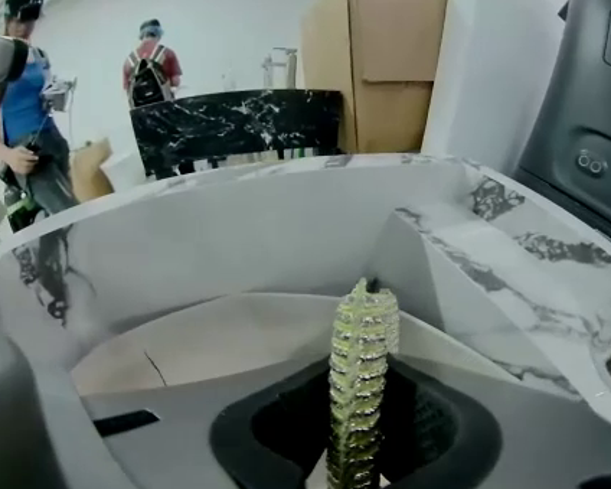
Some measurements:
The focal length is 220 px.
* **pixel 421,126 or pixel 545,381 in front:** pixel 545,381
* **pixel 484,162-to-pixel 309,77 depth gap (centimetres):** 20.5
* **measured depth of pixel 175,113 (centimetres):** 45.0
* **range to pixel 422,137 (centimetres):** 54.9
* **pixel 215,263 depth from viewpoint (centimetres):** 16.3
